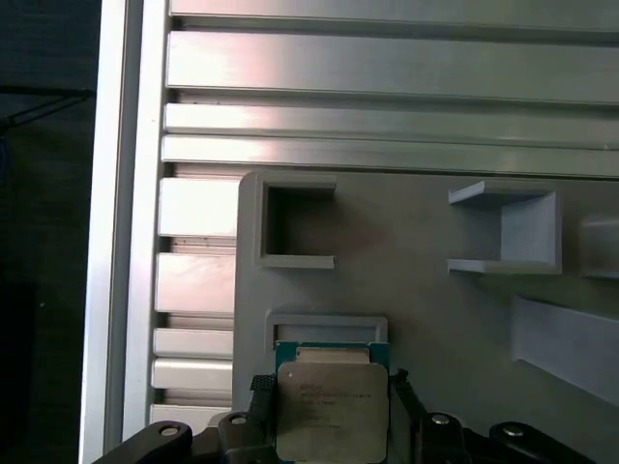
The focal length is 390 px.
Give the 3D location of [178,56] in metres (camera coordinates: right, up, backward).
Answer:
(-0.070, 0.097, -0.206)

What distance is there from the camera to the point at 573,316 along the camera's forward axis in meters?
0.154

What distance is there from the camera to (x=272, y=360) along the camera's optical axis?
0.630 feet

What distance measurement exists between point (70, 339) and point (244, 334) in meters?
1.074

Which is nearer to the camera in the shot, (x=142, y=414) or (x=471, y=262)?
(x=471, y=262)

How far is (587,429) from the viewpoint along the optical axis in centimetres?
19.3

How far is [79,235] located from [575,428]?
1163mm

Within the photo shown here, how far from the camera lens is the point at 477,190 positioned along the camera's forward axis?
16.5 cm

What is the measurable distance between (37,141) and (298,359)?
48.66 inches

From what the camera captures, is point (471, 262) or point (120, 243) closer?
point (471, 262)

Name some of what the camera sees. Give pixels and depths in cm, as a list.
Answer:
- grey plastic fixture (435,319): 19.4 cm
- cpu (332,405): 14.4 cm

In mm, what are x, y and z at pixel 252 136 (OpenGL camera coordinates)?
(-29, 53, -206)

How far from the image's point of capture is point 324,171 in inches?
8.05

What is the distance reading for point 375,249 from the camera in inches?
7.69

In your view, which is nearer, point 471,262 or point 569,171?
point 471,262

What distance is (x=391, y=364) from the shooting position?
193mm

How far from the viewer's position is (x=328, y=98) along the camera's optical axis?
8.15 inches

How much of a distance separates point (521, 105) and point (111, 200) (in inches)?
8.89
